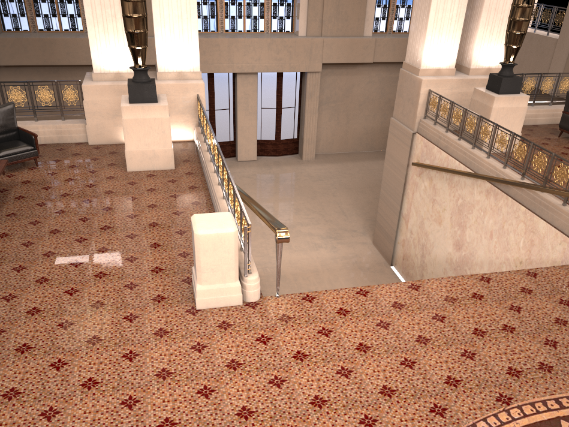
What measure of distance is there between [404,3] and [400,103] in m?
7.60

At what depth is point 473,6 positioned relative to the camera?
404 inches

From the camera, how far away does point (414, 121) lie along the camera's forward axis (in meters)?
10.4

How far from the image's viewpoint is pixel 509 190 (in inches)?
303

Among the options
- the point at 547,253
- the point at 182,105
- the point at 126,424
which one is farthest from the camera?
the point at 182,105

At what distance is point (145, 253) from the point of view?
5.84m

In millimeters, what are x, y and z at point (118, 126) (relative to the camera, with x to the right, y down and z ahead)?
(-2768, -1440, 9014)

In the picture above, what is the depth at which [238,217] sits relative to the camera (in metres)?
5.46

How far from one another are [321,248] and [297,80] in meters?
6.74

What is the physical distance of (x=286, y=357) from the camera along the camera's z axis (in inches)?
172

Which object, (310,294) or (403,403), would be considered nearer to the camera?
(403,403)

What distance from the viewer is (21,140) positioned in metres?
8.17

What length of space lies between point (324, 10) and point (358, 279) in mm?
8695

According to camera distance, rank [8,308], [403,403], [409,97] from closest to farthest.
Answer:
[403,403], [8,308], [409,97]

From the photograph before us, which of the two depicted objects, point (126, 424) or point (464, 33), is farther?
point (464, 33)

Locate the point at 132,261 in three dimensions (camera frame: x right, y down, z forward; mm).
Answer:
(-1639, 521, 5679)

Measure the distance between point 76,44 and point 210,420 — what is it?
13320 mm

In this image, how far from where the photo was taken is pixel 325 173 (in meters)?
16.5

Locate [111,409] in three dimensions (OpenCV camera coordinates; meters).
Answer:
(-1.28, 1.45, 3.76)

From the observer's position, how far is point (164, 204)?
703 centimetres

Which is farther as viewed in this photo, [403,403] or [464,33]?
[464,33]

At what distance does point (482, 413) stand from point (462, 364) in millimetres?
552

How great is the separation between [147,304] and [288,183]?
1091cm
